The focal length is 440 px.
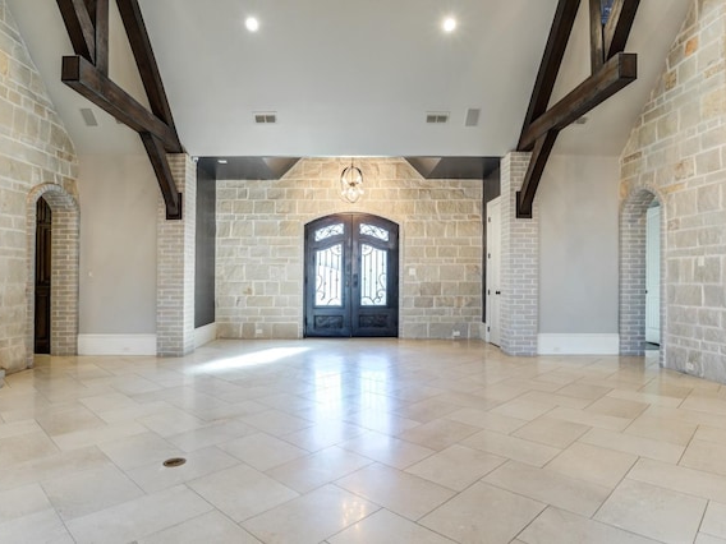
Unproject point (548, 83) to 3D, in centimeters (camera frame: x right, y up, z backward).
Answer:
(231, 235, -555)

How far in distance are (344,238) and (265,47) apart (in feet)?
12.5

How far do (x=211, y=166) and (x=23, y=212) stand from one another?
285cm

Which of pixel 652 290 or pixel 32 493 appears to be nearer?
pixel 32 493

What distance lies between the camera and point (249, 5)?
15.8 feet

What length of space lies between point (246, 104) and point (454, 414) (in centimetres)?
470

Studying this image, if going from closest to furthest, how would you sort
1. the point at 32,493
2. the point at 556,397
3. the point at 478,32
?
the point at 32,493 → the point at 556,397 → the point at 478,32

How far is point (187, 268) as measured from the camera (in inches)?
256

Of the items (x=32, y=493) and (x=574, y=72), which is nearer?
(x=32, y=493)

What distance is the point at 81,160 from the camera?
250 inches

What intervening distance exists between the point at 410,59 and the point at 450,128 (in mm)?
1250

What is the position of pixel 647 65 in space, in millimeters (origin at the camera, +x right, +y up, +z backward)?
(3559, 2588, -5616)

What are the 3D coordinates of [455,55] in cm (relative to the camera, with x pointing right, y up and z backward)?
(111, 262, -534)

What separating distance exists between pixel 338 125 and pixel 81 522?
540 cm

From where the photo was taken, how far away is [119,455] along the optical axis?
285 cm

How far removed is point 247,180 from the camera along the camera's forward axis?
8.20m

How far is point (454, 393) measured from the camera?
4.45m

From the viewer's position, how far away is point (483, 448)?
9.92 feet

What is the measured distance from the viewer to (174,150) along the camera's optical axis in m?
6.29

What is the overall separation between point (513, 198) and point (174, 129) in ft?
16.4

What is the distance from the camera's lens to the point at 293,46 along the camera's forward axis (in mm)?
5198

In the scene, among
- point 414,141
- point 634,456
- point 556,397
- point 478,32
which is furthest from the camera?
point 414,141
